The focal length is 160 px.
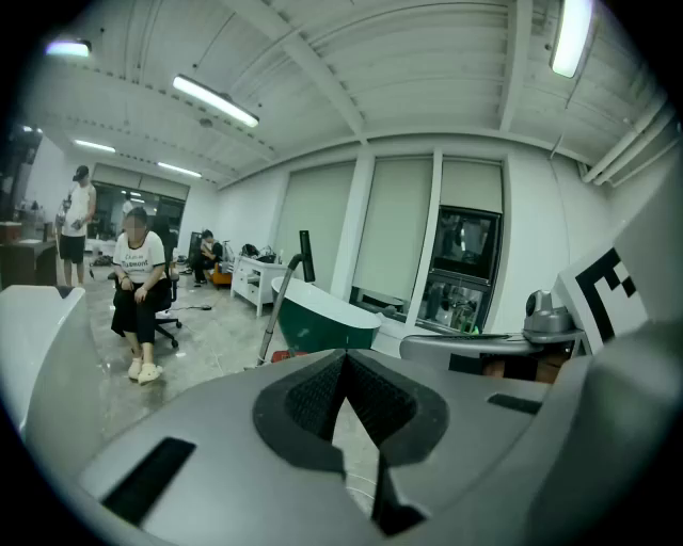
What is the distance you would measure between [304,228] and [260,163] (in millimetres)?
2105

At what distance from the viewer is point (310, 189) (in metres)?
2.61

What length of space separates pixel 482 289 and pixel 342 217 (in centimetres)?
202.9

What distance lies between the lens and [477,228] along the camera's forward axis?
4.982ft

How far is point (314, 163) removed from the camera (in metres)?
2.49

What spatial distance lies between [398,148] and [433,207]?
0.98m

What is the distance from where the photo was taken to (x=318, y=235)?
96.65 inches

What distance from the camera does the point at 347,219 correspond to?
205.8cm

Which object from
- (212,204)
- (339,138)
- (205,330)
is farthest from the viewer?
(212,204)

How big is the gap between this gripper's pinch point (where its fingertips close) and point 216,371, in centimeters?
150.0

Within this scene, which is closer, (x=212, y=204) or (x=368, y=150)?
(x=368, y=150)

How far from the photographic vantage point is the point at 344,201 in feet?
7.43

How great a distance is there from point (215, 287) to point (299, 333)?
252.8 centimetres

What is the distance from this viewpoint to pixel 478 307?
1.60 m

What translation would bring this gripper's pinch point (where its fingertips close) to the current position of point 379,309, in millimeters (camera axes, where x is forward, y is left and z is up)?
(2190, -509, -523)

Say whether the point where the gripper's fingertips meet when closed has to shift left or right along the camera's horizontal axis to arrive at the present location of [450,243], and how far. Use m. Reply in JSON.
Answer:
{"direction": "right", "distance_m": 1.236}

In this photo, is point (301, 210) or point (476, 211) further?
point (301, 210)

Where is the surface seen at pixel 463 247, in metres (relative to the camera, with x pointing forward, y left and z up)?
(1.600, -1.375, 0.262)

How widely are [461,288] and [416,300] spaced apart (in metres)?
0.68

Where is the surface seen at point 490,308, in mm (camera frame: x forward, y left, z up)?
(1369, -1583, -414)

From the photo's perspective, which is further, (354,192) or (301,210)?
(301,210)

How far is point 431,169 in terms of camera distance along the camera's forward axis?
1.68 meters

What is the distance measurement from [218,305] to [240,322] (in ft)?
2.14

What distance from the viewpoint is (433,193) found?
1.51 meters

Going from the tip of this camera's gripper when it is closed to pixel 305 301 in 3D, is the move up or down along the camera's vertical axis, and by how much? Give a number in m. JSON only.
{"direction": "down", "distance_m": 0.329}

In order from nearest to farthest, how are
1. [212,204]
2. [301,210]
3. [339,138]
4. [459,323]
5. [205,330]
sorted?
[205,330], [459,323], [339,138], [301,210], [212,204]

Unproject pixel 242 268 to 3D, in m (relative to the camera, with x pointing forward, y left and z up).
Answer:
(2.342, 1.626, 0.039)
